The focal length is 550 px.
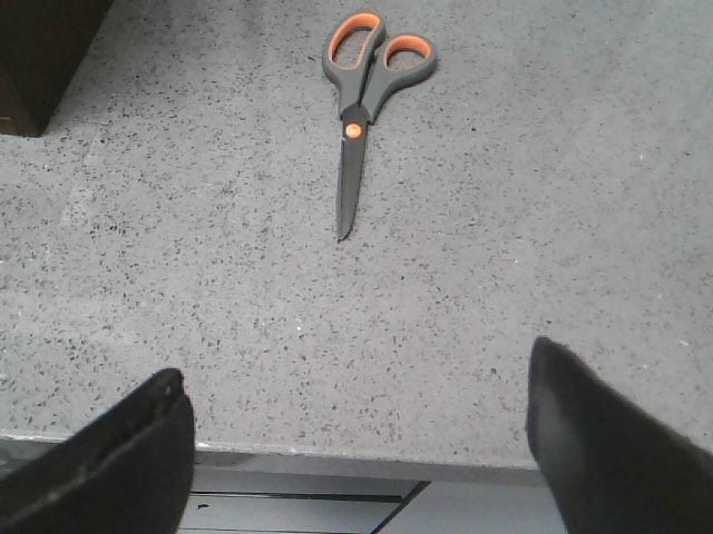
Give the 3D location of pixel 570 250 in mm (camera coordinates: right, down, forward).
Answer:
(127, -2, 321)

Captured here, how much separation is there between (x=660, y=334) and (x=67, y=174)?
338mm

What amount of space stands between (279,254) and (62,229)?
114 mm

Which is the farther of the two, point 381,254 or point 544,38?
point 544,38

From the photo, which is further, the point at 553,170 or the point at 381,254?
the point at 553,170

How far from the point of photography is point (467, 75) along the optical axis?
40.1cm

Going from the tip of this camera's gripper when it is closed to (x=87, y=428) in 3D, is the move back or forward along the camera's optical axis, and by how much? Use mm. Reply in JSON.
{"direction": "back", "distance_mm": 28}

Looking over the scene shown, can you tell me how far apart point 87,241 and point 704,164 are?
390 mm

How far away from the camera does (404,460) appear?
9.74 inches

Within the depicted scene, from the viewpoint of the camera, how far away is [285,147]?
34.3cm

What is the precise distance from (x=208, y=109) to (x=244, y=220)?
9.2cm

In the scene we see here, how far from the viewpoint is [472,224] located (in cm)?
32.5

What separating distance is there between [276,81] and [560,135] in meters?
0.196

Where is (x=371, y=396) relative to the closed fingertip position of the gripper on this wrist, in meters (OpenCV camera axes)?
(0.006, 0.036, 0.144)

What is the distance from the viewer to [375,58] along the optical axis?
1.305 feet

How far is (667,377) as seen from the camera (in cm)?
28.3

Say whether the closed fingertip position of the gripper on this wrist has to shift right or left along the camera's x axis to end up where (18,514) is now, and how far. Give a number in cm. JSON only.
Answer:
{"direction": "left", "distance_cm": 4.3}

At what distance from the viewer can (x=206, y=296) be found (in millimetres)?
281

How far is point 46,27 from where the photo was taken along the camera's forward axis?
12.40 inches

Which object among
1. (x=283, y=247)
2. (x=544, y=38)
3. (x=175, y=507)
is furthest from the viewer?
(x=544, y=38)

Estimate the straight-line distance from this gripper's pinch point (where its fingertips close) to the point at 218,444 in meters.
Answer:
0.150

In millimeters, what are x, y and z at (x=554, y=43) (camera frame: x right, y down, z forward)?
(157, -164, 431)

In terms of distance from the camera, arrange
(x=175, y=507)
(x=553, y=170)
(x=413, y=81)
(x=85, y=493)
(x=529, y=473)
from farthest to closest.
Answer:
1. (x=413, y=81)
2. (x=553, y=170)
3. (x=529, y=473)
4. (x=175, y=507)
5. (x=85, y=493)

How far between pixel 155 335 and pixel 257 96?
0.178 meters

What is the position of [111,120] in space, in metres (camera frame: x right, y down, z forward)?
(-0.148, -0.082, 0.338)

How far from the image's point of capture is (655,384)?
28.0 centimetres

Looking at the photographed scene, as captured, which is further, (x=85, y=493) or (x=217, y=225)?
(x=217, y=225)
